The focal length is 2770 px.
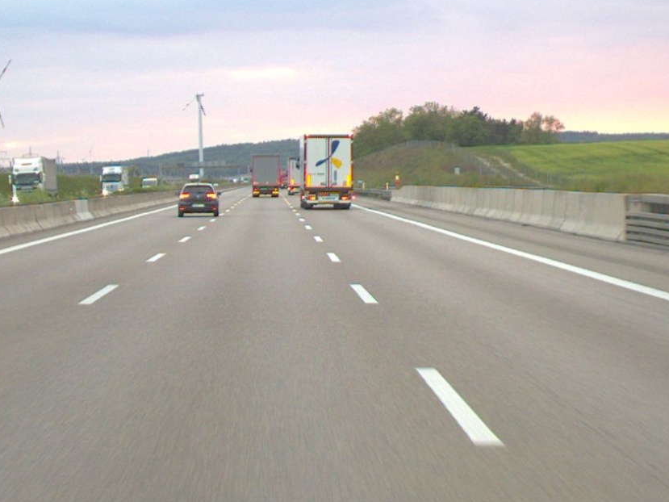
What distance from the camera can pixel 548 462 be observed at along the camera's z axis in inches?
639

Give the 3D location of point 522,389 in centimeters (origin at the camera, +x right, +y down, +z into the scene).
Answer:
(149, 110, 2203)

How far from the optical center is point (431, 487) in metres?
14.8

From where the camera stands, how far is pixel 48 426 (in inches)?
732

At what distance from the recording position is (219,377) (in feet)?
77.5

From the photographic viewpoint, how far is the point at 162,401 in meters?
20.5

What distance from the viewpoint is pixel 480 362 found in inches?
993

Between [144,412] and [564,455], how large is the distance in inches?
156

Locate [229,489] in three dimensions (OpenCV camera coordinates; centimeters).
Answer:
(-56, 126, 1473)

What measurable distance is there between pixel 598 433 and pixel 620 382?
4.72 metres

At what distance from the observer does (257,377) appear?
23.6 meters

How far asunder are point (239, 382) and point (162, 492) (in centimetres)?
807

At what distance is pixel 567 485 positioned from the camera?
49.1 ft

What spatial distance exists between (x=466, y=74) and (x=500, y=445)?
1929 centimetres

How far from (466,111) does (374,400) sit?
53.2ft

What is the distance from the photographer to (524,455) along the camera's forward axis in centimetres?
1663

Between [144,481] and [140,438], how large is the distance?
2.68m

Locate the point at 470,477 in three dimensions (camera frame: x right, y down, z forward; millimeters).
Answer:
(756, 1244, 15336)
